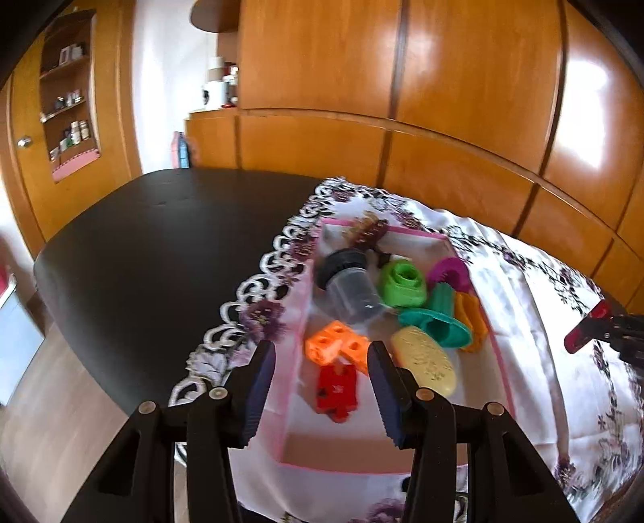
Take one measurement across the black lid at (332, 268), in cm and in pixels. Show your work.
Actual size ≈ 5.4 cm
Edges: (315, 278), (363, 253)
Size in the image = √((363 - 315)² + (278 - 253)²) = 54 px
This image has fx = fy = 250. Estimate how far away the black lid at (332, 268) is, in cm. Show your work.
Distance = focal length × actual size / size in the image = 250 × 5.4 / 54 = 25.0 cm
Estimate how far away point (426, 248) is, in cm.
34.2
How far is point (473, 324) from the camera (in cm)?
21.6
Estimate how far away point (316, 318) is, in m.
0.245
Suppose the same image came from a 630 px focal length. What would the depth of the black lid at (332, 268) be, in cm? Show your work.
Distance = focal length × actual size / size in the image = 630 × 5.4 / 54 = 63.0 cm
